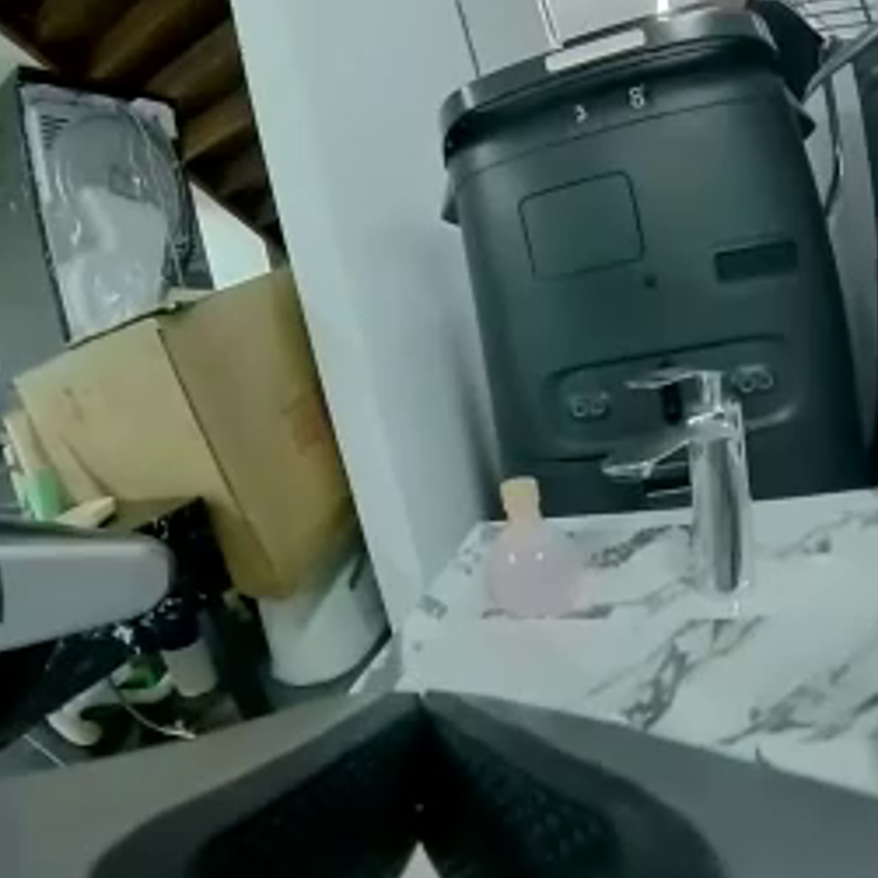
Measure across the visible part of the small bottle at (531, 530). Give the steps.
Actual span ≈ 11.1 cm
Opposite edges: (531, 480), (531, 617)
Span in the image = 617 - 480 = 137 px
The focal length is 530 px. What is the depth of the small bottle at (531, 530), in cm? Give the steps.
Distance from the camera = focal length * actual span / span in the image = 530 * 11.1 / 137 = 42.9 cm
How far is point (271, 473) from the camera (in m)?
0.760
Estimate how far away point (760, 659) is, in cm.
33.0
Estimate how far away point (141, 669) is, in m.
1.091
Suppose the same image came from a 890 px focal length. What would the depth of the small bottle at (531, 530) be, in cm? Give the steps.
Distance from the camera = focal length * actual span / span in the image = 890 * 11.1 / 137 = 72.1 cm
